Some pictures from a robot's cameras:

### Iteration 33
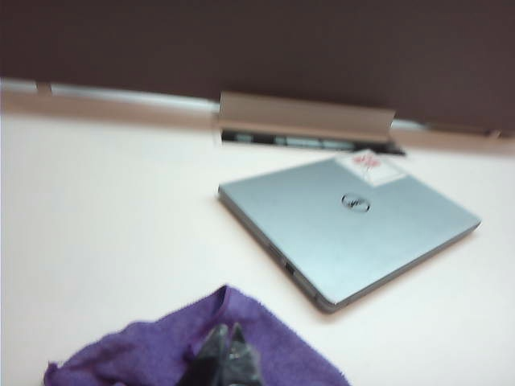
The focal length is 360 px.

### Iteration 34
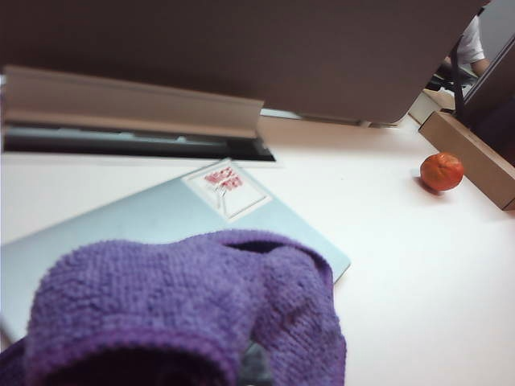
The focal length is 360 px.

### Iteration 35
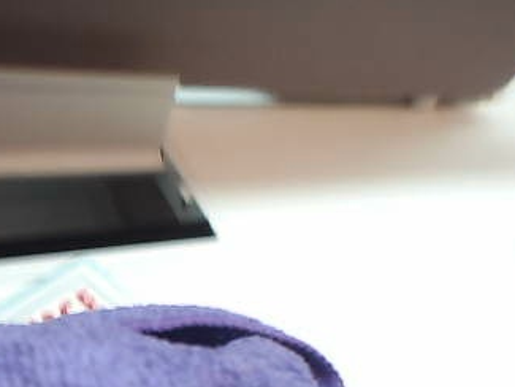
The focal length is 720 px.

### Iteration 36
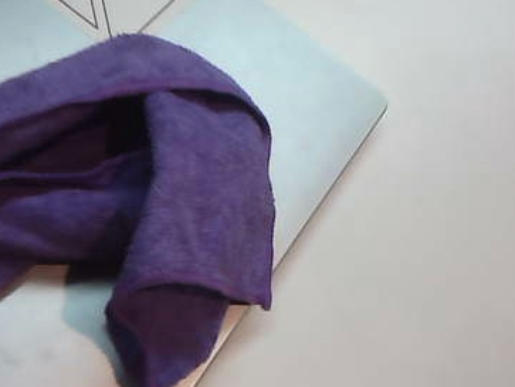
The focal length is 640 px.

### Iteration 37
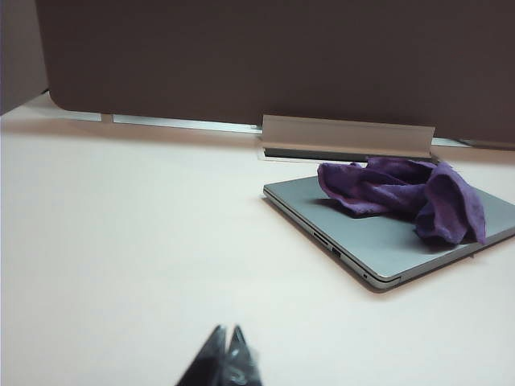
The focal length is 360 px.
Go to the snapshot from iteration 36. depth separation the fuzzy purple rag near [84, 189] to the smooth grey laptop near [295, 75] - 0.10 m
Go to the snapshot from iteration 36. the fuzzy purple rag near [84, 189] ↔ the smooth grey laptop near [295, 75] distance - 0.16 m
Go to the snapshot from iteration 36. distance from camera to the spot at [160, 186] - 0.25 m
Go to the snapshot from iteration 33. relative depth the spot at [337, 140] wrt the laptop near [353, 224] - 0.26 m
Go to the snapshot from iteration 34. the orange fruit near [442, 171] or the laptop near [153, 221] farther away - the orange fruit
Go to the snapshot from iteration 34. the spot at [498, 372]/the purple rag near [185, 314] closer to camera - the purple rag near [185, 314]
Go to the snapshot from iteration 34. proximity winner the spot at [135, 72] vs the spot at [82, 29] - the spot at [82, 29]
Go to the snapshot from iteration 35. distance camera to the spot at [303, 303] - 0.50 m
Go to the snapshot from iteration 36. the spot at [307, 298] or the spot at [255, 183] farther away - the spot at [307, 298]
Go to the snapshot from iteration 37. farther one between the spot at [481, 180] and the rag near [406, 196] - the spot at [481, 180]
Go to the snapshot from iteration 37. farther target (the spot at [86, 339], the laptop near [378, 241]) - the laptop near [378, 241]
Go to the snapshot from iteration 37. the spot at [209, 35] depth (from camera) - 0.68 m
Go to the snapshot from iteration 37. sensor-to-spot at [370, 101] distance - 0.77 m
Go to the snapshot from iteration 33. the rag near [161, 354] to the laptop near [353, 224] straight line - 0.28 m
